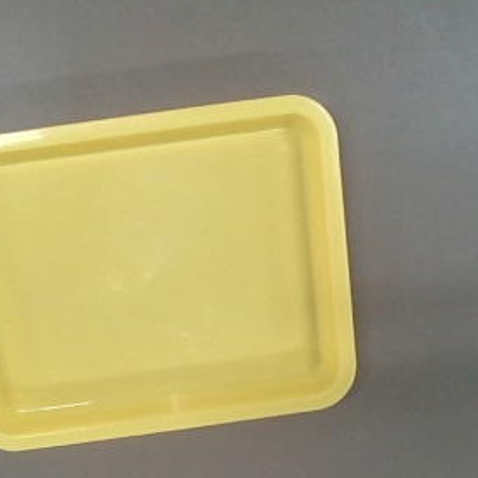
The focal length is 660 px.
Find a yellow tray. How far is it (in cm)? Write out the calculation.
Location: (144, 273)
Opposite edges: (124, 117), (166, 429)
Size in the image = √((166 − 124)² + (429 − 117)²) = 315 px
Actual size ≈ 26.3 cm
Depth = focal length × actual size / size in the image = 660 × 26.3 / 315 = 55.1 cm
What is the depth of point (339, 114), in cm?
54.5
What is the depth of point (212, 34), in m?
0.53
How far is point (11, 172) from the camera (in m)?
0.55
